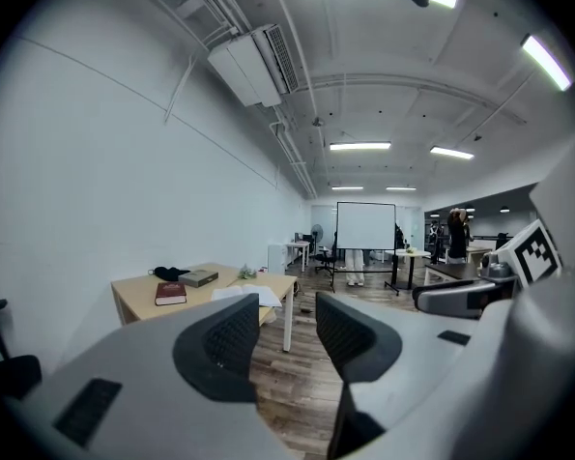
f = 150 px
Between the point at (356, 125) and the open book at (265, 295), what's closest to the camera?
open book at (265, 295)
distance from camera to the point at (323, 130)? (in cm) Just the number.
318.1
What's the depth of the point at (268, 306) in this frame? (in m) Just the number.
0.708
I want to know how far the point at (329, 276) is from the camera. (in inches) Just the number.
142.1
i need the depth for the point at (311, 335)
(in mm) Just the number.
1415
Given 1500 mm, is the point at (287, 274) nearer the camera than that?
Nope
